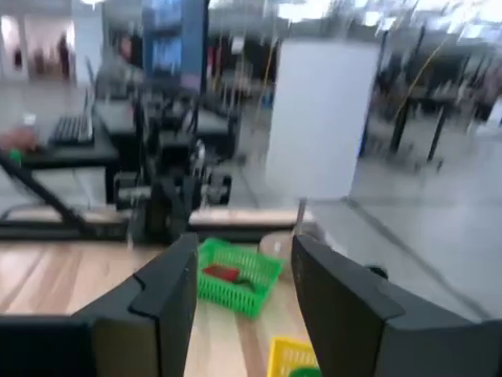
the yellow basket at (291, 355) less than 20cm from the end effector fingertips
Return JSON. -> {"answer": false}
